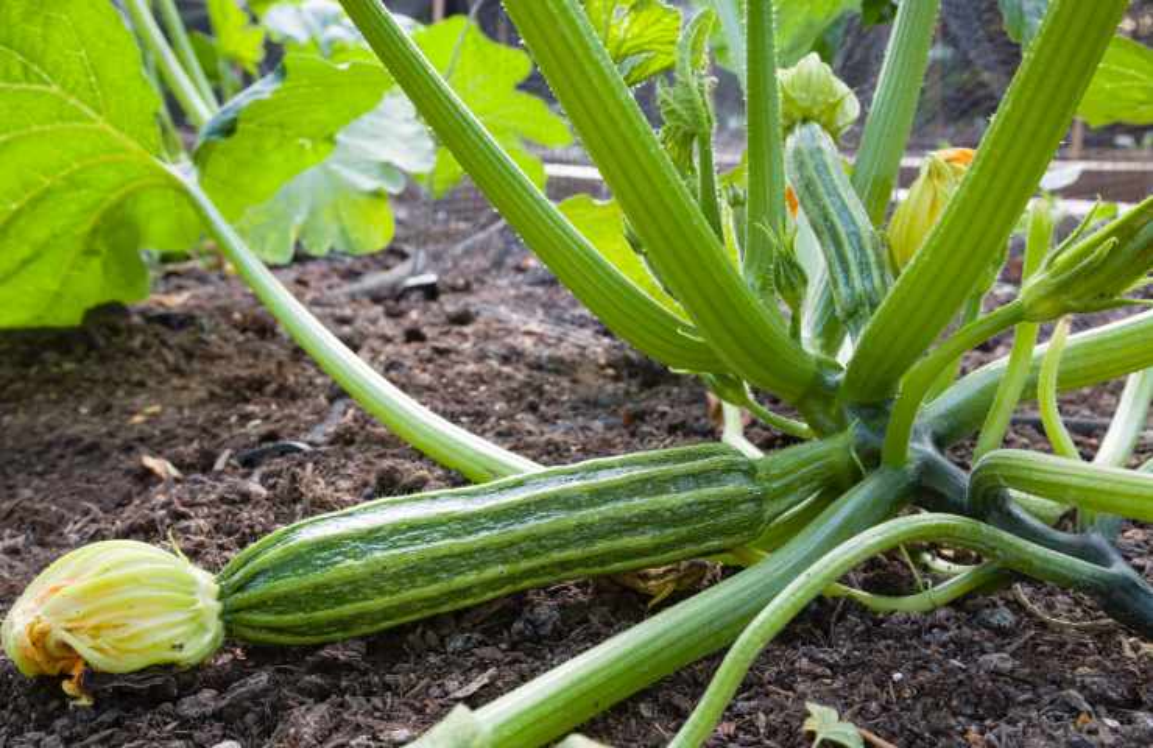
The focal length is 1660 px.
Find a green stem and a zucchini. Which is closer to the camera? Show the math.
Green stem: at (354, 368), depth ≈ 77.2 cm
Zucchini: at (488, 543), depth ≈ 63.1 cm
Compare the depths: 63.1 < 77.2
Closer to the camera: zucchini
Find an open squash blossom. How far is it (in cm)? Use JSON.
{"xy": [926, 201], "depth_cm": 69.7}
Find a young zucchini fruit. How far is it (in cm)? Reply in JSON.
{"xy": [839, 225], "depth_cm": 70.2}
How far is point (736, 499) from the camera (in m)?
0.654
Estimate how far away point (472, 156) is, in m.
0.653
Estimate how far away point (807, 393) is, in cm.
68.6
